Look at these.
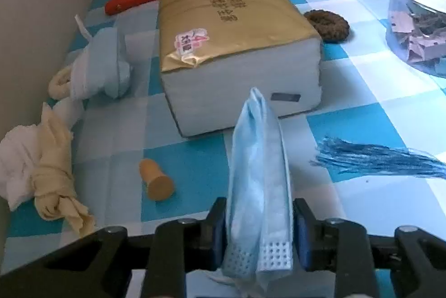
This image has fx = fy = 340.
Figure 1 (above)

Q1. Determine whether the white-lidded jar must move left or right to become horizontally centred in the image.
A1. Left.

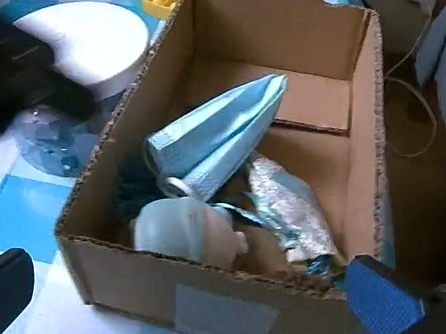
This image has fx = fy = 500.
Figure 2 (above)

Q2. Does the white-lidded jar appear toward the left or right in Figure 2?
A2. Left.

